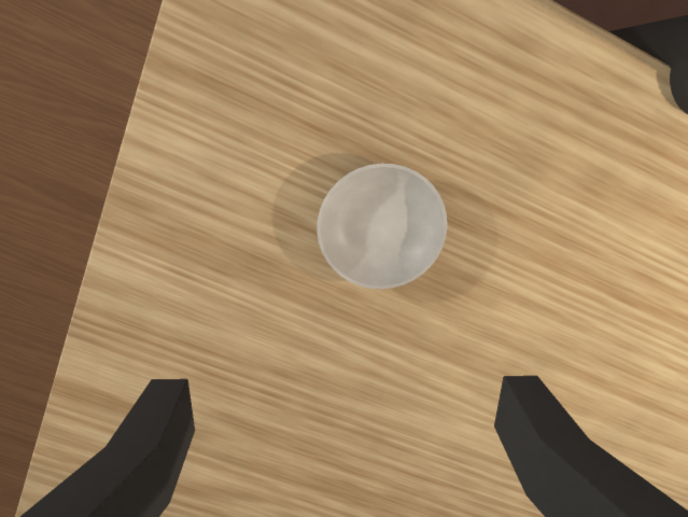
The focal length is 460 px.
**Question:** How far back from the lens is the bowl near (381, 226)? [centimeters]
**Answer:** Roughly 43.0 centimeters.

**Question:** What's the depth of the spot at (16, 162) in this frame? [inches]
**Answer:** The camera is 51.3 inches from the spot at (16, 162).

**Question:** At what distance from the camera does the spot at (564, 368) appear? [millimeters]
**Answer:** 492 millimeters, roughly.

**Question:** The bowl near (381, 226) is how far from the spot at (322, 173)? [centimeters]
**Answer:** Looks like 7.3 centimeters.

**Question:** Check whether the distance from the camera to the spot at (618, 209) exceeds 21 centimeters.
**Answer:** yes

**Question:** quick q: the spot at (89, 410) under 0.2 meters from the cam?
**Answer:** no

